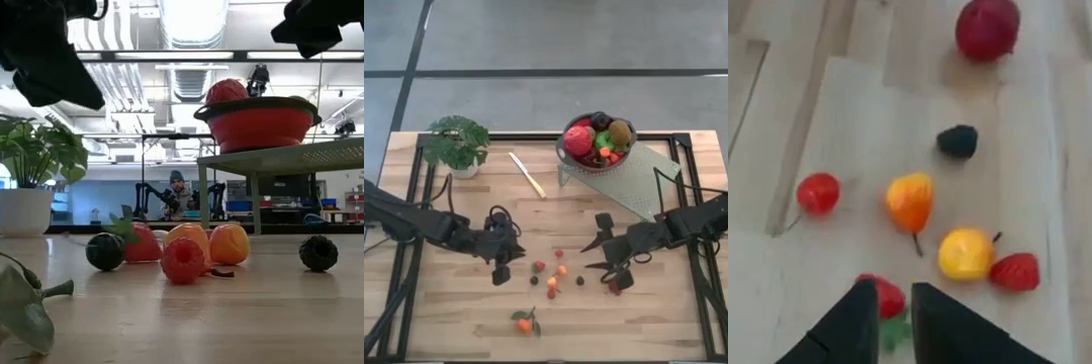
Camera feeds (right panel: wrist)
From this photo, how wide is the blackberry @ x=956, y=140?
Answer: 27 mm.
Which of these is closer to the viewer: the blackberry @ x=956, y=140 or the red strawberry @ x=890, y=299?
Options: the red strawberry | the blackberry
Answer: the red strawberry
